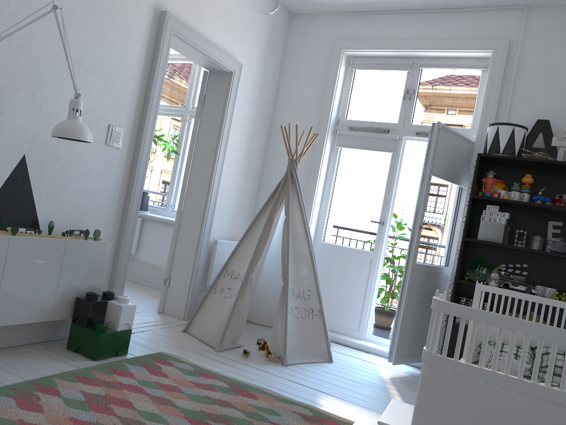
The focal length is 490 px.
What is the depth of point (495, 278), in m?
3.291
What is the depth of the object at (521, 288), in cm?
337.7
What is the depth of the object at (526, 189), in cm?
342.2
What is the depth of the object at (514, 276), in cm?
354.1
